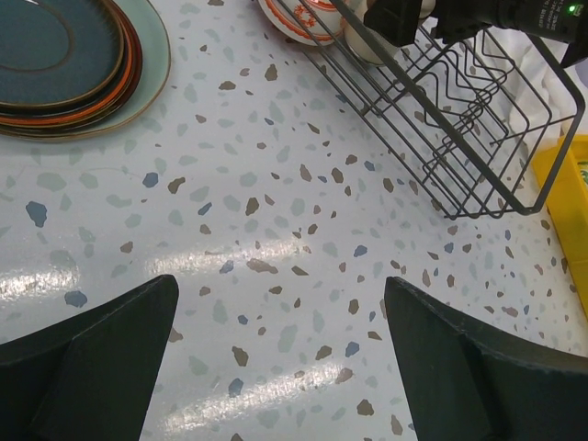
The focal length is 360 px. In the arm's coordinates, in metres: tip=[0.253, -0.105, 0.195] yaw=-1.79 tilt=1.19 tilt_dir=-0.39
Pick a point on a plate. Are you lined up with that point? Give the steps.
Plate: pixel (62, 48)
Spot straight below the gripper: (204, 312)
Gap right in the picture ~ -0.133 m
Gap up in the picture ~ 0.192 m
Picture right, in the arm's axes = (cos(yaw), sin(yaw)) = (cos(-1.79), sin(-1.79)) = (-0.217, -0.976)
Picture up, in the arm's axes = (-sin(yaw), cos(yaw)) = (0.976, -0.217)
Move = gap right * picture right + gap up * picture up = -0.133 * (-0.217, -0.976) + 0.192 * (0.976, -0.217) = (0.216, 0.088) m
New position = tip + move = (0.253, -0.105) + (0.216, 0.088) = (0.469, -0.017) m
Distance to move = sqrt(0.216**2 + 0.088**2) = 0.233 m
Lined up (within 0.02 m)? 0.233 >= 0.02, so no
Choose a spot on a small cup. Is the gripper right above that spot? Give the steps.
Small cup: pixel (297, 32)
Spot straight below the gripper: (204, 312)
Gap right in the picture ~ 0.068 m
Gap up in the picture ~ 0.298 m
Picture right, in the arm's axes = (cos(yaw), sin(yaw)) = (cos(-1.79), sin(-1.79)) = (-0.217, -0.976)
Picture up, in the arm's axes = (-sin(yaw), cos(yaw)) = (0.976, -0.217)
Move = gap right * picture right + gap up * picture up = 0.068 * (-0.217, -0.976) + 0.298 * (0.976, -0.217) = (0.276, -0.131) m
New position = tip + move = (0.253, -0.105) + (0.276, -0.131) = (0.529, -0.236) m
Distance to move = sqrt(0.276**2 + (-0.131)**2) = 0.306 m
Lined up (within 0.02 m)? 0.306 >= 0.02, so no
